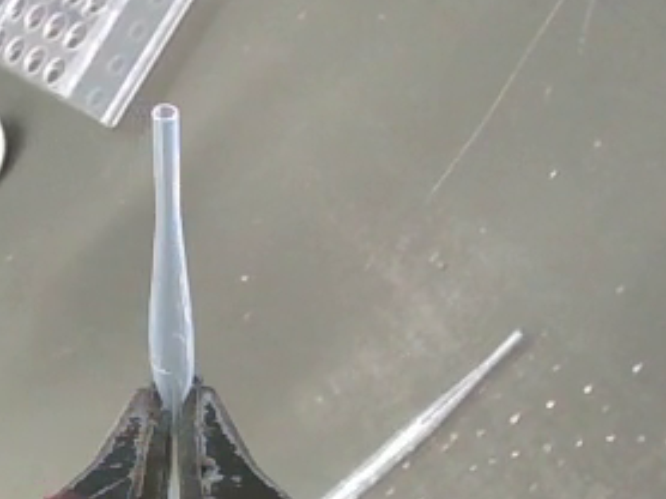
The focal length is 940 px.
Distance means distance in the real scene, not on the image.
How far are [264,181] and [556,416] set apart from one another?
152mm

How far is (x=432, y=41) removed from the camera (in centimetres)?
37.0

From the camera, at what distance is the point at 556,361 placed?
0.998 ft

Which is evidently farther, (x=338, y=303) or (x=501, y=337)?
(x=338, y=303)

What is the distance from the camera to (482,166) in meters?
0.34

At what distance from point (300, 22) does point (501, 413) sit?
19.0cm

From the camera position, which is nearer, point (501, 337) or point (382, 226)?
point (501, 337)

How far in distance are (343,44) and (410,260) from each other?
0.337 feet

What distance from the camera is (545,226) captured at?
322mm

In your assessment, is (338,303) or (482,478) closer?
(482,478)

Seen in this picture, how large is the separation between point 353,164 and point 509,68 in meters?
0.07

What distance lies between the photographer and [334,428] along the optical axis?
13.03 inches

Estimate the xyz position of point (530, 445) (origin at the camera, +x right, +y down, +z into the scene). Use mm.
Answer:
(60, 60, 298)

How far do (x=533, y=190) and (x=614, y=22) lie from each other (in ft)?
0.21

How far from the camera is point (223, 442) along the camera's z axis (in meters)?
0.12

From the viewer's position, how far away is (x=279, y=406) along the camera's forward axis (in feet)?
1.13

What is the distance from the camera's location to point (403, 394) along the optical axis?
323mm

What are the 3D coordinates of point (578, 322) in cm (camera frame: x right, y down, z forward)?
(7.6, 2.3, 30.6)

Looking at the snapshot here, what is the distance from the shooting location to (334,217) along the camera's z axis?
0.36m

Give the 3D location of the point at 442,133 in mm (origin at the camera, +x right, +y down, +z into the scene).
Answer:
(39, -42, 353)

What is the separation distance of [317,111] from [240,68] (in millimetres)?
50
